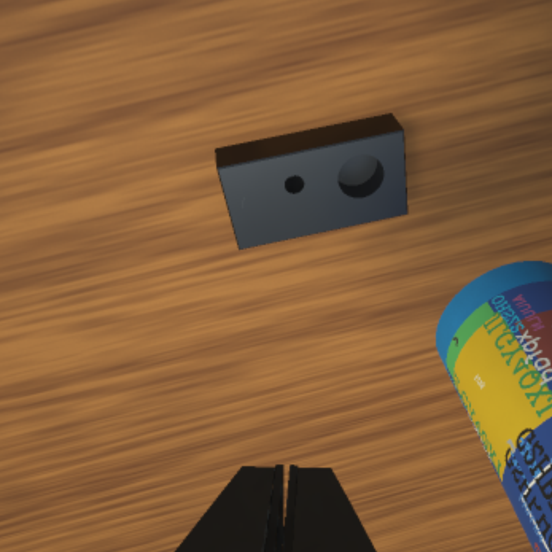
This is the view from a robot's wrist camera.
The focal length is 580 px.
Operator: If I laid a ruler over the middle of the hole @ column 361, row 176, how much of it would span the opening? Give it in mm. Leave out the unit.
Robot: 16
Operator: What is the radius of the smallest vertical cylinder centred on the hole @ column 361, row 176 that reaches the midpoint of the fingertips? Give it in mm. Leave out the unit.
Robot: 40
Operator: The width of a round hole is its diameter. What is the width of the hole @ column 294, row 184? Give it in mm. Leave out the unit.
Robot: 7
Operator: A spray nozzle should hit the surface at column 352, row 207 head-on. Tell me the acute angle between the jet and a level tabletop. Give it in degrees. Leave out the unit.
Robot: 90
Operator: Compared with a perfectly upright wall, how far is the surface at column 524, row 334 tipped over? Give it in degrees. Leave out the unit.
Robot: 0
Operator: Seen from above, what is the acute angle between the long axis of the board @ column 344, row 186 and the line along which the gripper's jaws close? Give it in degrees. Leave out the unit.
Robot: 9
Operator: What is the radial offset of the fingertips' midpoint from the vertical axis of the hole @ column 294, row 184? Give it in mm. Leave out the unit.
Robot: 19
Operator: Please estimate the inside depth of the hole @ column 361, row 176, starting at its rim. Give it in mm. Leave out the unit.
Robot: 9
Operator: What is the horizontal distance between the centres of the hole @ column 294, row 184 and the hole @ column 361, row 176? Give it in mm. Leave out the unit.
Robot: 22
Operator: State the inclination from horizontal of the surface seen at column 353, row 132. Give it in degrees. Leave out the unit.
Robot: 89
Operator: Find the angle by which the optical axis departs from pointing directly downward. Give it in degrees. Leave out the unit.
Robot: 36
